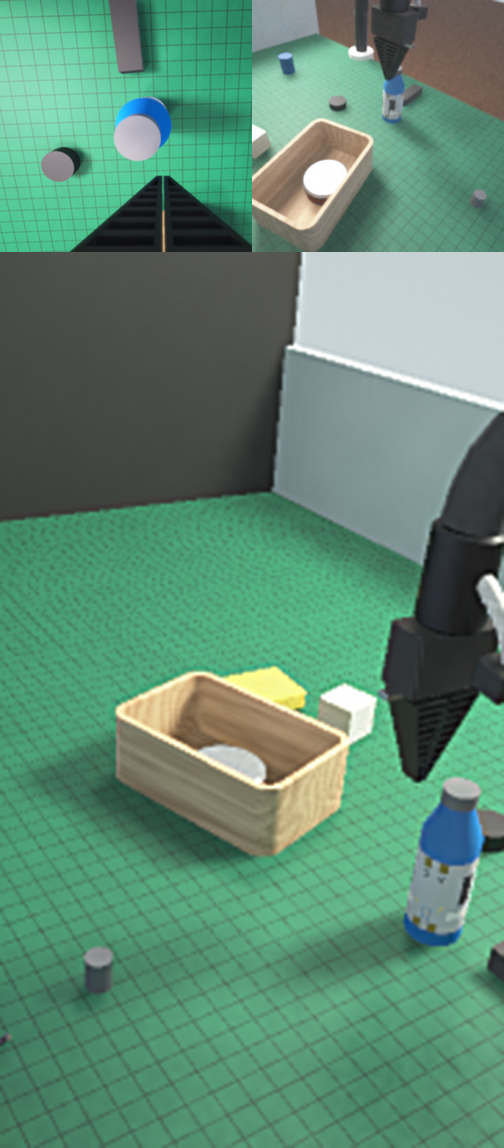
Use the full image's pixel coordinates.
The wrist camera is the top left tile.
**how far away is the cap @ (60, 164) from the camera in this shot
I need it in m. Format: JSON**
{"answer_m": 0.267}

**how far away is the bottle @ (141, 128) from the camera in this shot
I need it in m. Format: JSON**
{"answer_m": 0.106}

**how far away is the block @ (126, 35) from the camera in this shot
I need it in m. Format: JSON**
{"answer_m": 0.212}

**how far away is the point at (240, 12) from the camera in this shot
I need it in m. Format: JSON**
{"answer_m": 0.197}

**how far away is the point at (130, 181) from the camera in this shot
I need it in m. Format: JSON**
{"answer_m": 0.274}

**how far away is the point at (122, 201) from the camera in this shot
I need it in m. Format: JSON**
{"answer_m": 0.283}

